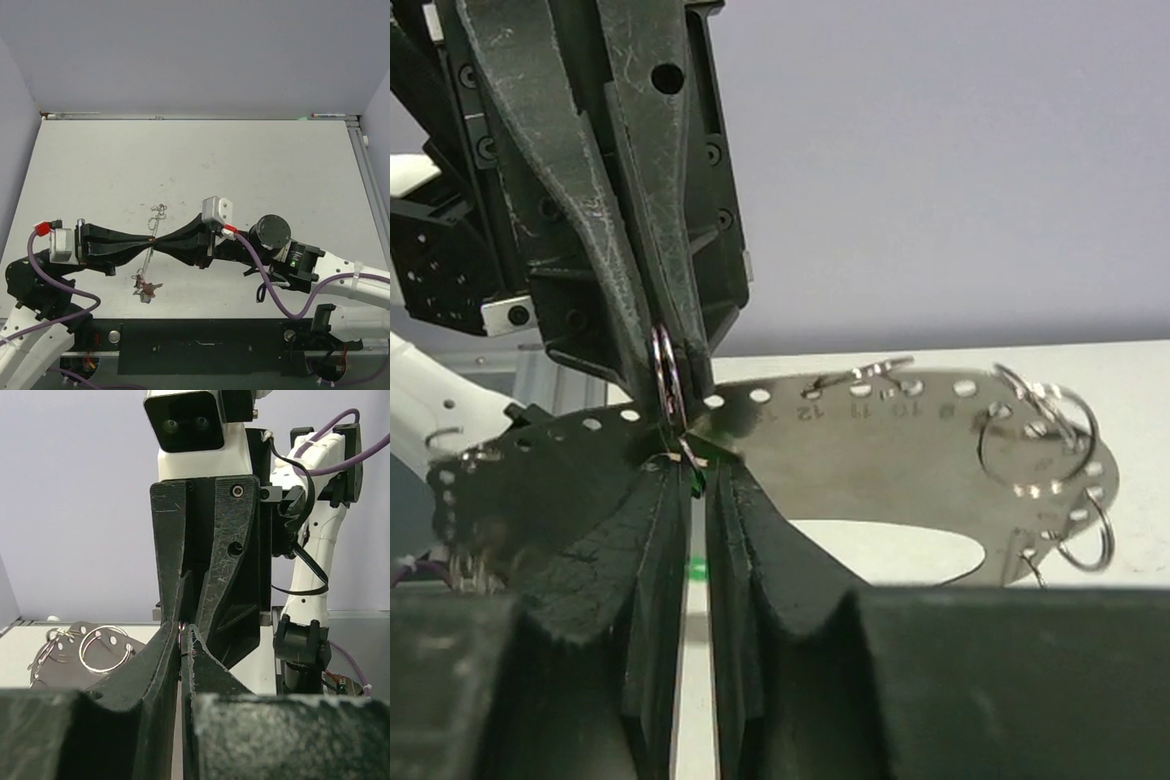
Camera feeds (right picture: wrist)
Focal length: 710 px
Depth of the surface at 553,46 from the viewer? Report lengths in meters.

0.158 m

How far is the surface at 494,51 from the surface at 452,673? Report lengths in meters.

0.162 m

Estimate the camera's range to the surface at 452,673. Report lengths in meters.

0.031 m

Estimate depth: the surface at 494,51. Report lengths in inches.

6.1 in

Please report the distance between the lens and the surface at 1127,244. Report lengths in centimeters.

75.3 cm

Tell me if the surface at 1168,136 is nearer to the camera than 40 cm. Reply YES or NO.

NO

